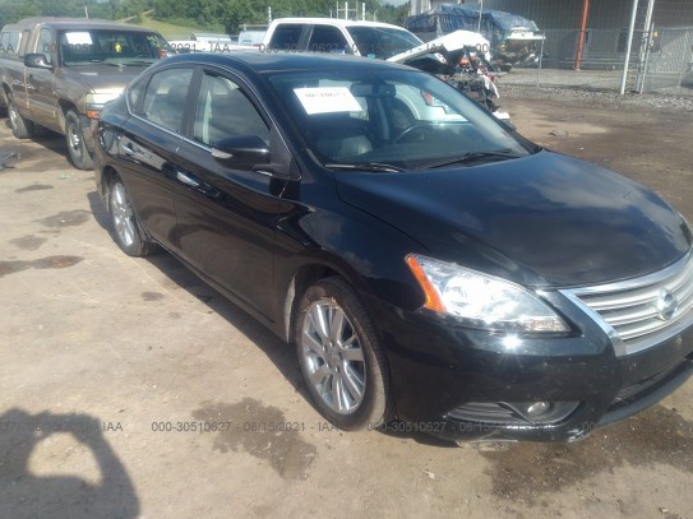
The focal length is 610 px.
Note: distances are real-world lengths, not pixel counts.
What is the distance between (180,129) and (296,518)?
2.60 m

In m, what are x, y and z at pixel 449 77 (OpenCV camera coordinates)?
(1.80, -3.17, 10.62)

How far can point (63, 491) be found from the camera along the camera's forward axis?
262 cm

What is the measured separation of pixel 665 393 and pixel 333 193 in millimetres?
1730

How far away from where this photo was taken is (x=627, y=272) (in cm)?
246

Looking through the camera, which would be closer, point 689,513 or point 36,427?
point 689,513

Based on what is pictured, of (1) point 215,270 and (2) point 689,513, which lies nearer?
(2) point 689,513

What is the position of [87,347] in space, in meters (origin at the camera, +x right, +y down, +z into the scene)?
(-1.62, 0.55, 3.84)

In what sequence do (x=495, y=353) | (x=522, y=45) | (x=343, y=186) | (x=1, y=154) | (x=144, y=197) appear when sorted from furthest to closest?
(x=522, y=45)
(x=1, y=154)
(x=144, y=197)
(x=343, y=186)
(x=495, y=353)

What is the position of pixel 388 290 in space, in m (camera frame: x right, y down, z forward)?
(0.17, 0.13, 2.48)

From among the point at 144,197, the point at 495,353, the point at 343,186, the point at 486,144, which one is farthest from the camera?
the point at 144,197

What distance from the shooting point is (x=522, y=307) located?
7.62 ft

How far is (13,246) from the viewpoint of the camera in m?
5.64

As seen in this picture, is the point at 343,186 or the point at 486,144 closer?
the point at 343,186

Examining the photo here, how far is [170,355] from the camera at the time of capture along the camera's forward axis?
3736 mm

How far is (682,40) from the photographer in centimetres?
1812

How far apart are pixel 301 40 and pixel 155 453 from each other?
9.27 metres

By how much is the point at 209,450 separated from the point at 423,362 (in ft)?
3.85

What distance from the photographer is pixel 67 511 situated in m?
2.50

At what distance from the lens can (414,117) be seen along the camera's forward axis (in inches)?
145

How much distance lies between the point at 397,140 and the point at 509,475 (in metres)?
1.84

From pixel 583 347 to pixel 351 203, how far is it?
1.16 metres

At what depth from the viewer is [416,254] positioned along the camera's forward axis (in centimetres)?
246
